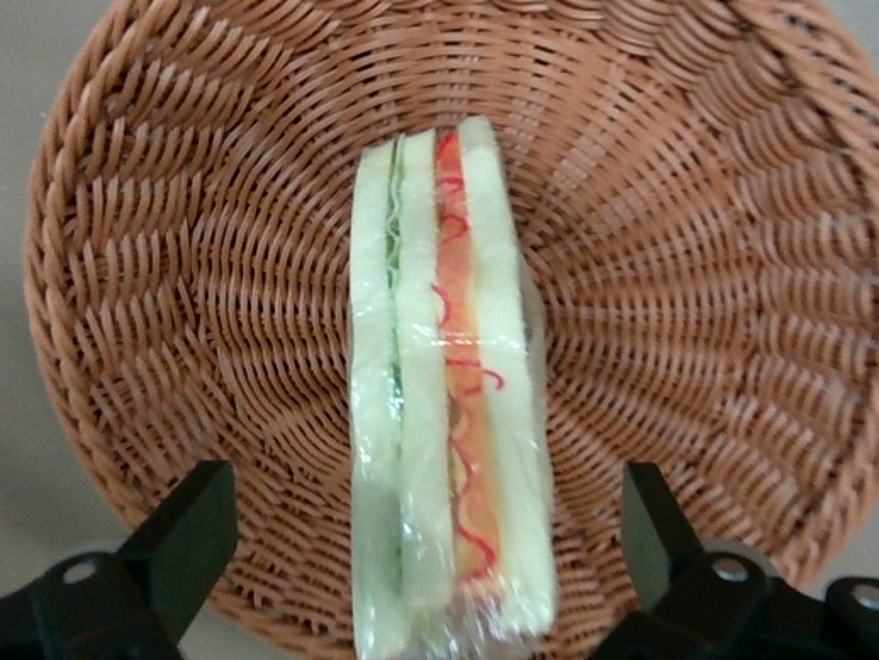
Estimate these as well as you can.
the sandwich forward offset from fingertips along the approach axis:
1.2 centimeters
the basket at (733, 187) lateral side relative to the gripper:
right
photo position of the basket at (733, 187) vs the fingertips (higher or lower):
higher
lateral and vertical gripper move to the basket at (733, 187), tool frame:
right 10.2 centimeters, up 6.6 centimeters
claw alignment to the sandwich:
right 0.2 centimeters, up 1.3 centimeters
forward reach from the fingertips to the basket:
8.3 centimeters
